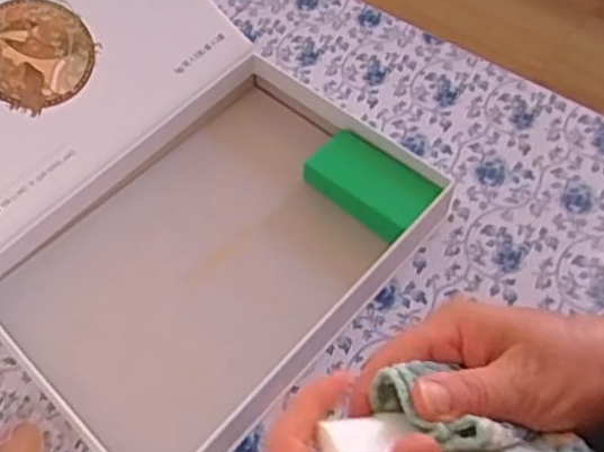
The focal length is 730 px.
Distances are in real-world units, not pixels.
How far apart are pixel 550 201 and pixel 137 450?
0.338 m

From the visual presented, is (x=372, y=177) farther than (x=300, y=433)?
Yes

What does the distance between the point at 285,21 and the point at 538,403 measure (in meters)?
0.453

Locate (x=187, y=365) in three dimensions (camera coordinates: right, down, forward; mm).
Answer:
(-75, 88, 476)

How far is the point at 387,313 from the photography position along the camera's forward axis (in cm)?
50.8

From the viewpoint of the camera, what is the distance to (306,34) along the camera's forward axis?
0.650m

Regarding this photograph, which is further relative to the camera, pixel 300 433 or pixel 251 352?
pixel 251 352

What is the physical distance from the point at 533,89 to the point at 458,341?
36.2 centimetres

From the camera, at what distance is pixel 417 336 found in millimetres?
315

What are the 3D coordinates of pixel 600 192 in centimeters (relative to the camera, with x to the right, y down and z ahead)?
(21.8, -2.7, 56.7)

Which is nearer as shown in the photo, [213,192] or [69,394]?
[69,394]

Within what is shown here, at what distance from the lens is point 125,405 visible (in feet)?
1.503

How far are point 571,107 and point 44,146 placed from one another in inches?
16.35

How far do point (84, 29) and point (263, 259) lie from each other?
22.2 cm

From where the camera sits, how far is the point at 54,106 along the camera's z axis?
0.514 metres

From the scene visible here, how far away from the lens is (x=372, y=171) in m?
0.538

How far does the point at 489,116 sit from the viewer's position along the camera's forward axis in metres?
0.603

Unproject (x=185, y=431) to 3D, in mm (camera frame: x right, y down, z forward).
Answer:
(-70, 119, 445)

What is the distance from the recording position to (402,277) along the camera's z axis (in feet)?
1.725

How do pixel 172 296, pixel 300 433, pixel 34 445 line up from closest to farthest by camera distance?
pixel 300 433, pixel 34 445, pixel 172 296

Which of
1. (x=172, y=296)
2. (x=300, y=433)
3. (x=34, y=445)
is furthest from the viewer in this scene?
(x=172, y=296)

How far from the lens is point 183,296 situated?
507mm

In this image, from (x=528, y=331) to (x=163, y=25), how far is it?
37.3cm
